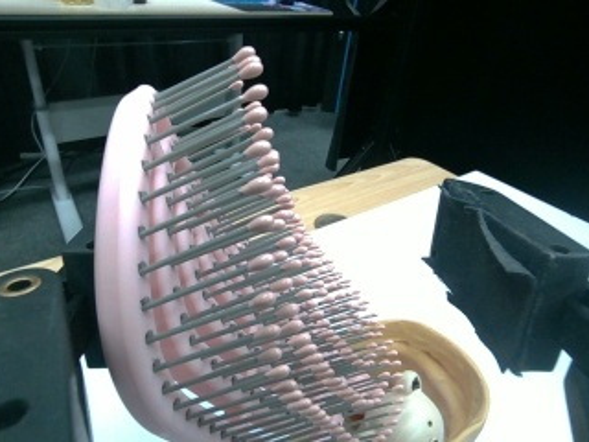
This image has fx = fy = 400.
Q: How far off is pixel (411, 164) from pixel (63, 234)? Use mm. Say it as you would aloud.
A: One thousand two hundred fifty millimetres
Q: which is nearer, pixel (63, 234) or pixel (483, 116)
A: Pixel (483, 116)
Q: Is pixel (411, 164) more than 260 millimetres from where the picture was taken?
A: Yes
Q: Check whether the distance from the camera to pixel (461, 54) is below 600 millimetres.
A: No
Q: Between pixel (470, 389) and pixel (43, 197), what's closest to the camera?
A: Pixel (470, 389)
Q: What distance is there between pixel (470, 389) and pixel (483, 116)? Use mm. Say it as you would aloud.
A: One thousand one hundred thirty-five millimetres
